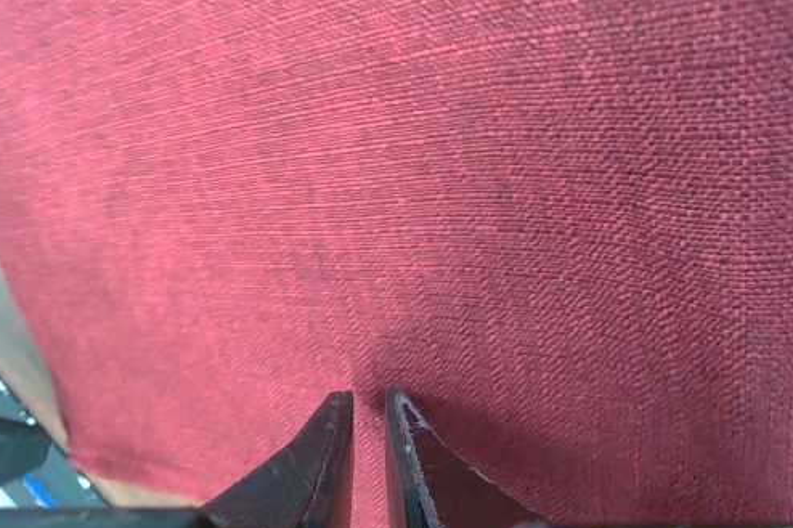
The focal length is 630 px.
> How far is the cloth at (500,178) from the end effector fingertips? Reply in plain English.
The cloth sits 6.3 cm from the gripper's fingertips.
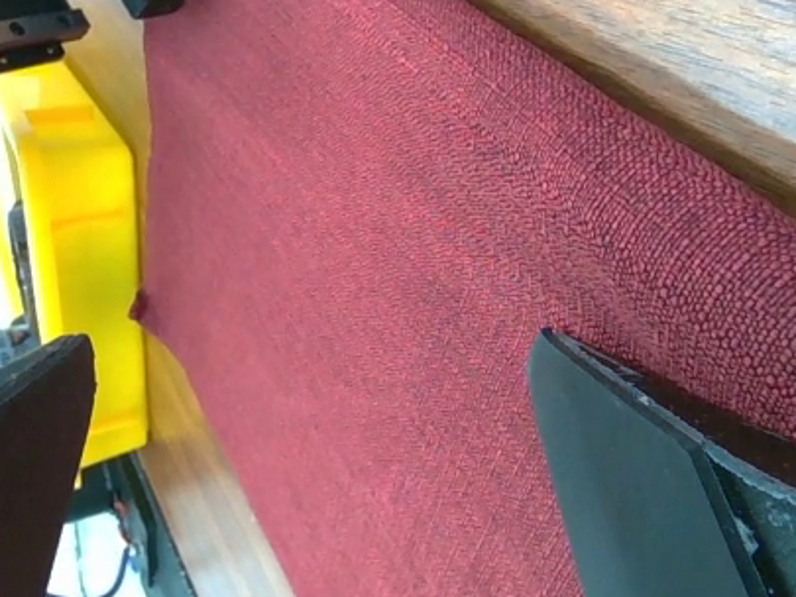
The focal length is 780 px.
> How far is the cloth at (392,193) from the end effector fingertips? Reply in plain English.
The cloth sits 6.1 cm from the gripper's fingertips.
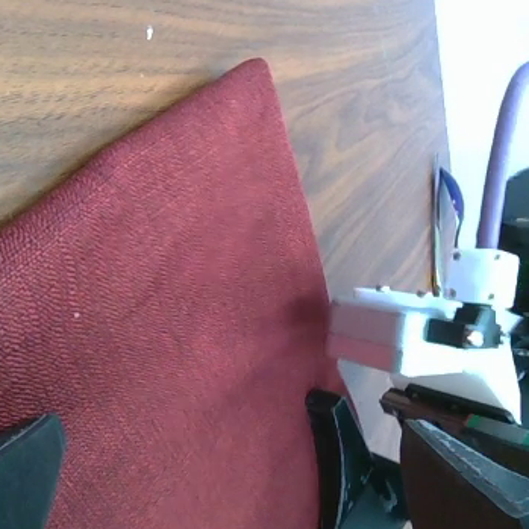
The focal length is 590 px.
> How far is the cloth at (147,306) from the end effector fingertips? Reply in plain English.
The cloth sits 5.4 cm from the gripper's fingertips.
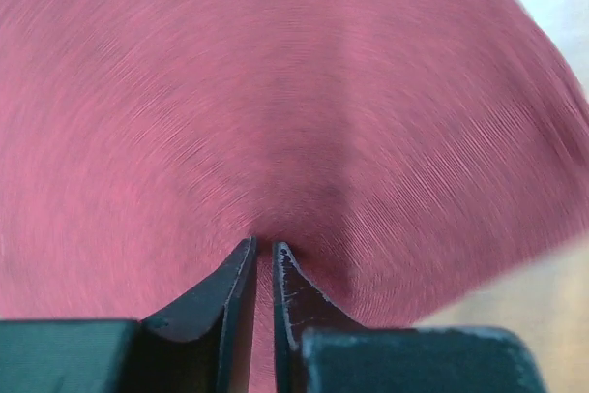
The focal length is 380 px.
> How far is the cloth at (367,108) from the end effector fingertips? Reply in plain English.
The cloth sits 6.5 cm from the gripper's fingertips.
